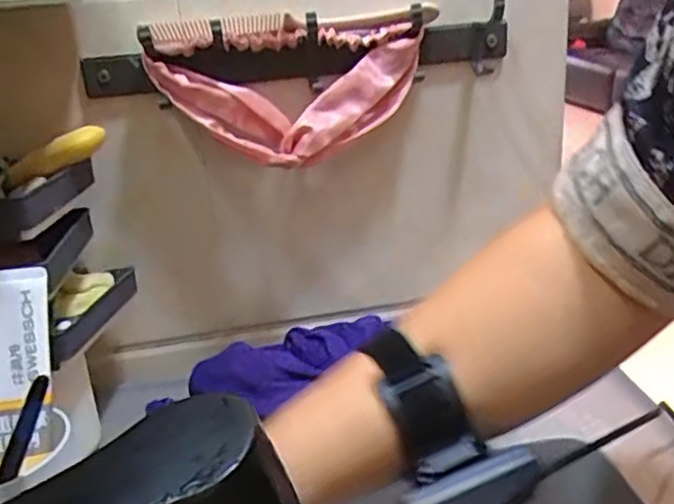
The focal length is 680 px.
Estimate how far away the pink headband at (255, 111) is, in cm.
52.4
